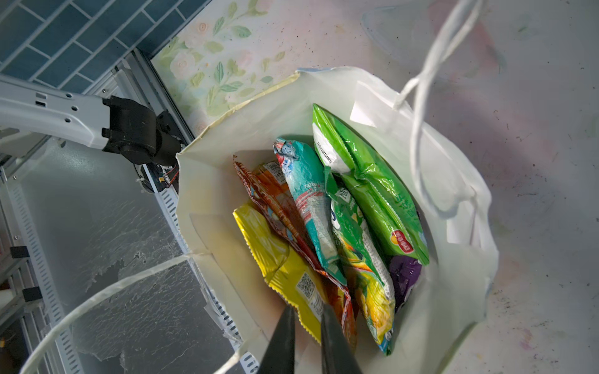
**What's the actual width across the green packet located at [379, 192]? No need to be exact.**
4 centimeters

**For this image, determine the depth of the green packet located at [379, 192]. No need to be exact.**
20 centimeters

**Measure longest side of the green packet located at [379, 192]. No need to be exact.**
17 centimeters

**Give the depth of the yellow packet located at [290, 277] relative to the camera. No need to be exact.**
16 centimeters

